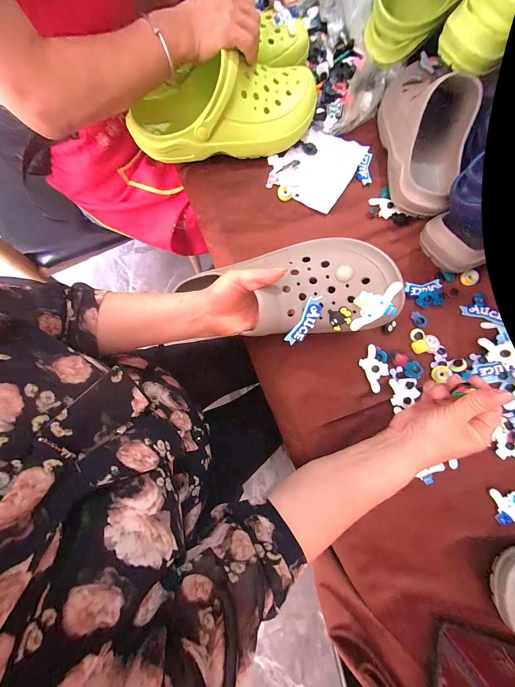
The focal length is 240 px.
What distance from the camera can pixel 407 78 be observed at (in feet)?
1.265

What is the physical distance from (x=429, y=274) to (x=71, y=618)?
517 millimetres

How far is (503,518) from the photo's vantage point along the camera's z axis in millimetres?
309

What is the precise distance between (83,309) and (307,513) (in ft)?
1.134

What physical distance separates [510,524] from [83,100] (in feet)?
2.388

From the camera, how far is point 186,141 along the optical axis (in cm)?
35.7

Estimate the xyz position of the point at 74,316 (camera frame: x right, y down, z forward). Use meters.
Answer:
(-0.212, -0.032, 0.282)

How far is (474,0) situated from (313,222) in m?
0.301

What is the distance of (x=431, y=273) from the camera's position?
1.242 feet

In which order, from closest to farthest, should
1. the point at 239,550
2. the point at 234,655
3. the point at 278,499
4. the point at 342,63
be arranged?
the point at 234,655 < the point at 239,550 < the point at 278,499 < the point at 342,63

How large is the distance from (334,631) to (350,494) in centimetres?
20.6

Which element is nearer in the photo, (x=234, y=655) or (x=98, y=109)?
(x=234, y=655)

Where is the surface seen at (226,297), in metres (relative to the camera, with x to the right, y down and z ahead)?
(-0.034, -0.051, 0.269)

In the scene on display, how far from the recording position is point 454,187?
0.325 m

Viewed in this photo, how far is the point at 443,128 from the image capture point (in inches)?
14.37

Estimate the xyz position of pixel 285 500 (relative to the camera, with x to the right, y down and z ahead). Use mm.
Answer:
(33, 184, 284)

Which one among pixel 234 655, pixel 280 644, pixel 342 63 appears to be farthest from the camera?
pixel 280 644

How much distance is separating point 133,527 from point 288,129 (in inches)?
20.78

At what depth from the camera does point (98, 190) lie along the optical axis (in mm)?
452

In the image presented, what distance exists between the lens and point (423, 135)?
376 millimetres

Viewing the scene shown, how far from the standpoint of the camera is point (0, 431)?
0.518 feet

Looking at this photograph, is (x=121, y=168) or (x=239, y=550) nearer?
(x=239, y=550)
